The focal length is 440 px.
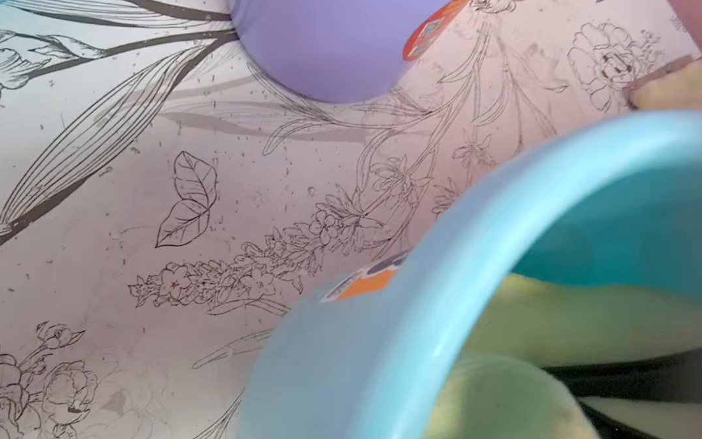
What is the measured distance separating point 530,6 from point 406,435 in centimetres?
48.9

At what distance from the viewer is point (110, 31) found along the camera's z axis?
0.317 metres

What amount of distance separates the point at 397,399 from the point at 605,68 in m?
0.503

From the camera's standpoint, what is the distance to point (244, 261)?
295 mm

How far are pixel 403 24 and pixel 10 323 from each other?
278 mm

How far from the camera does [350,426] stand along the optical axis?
6.4 centimetres

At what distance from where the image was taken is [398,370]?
0.064 meters

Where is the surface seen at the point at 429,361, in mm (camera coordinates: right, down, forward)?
(11, 20, 64)

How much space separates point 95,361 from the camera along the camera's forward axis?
0.250 metres

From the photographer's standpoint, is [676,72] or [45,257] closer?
[45,257]

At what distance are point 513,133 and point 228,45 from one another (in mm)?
250

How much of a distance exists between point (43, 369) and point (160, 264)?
0.084 metres

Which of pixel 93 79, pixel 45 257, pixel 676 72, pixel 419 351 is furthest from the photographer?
pixel 676 72

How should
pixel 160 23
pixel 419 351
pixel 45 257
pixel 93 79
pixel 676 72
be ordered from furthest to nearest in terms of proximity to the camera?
pixel 676 72, pixel 160 23, pixel 93 79, pixel 45 257, pixel 419 351

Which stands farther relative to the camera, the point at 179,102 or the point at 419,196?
the point at 419,196

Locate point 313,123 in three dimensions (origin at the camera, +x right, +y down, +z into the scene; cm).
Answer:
(-3.0, -6.8, 34.3)

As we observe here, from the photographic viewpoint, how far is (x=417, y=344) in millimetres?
65

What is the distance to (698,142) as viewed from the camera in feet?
0.315

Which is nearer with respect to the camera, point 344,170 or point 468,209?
point 468,209

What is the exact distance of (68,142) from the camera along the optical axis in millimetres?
284

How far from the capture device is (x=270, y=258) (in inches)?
11.84

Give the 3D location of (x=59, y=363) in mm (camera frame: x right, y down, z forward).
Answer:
(-169, 78, 244)

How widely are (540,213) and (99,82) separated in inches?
12.53
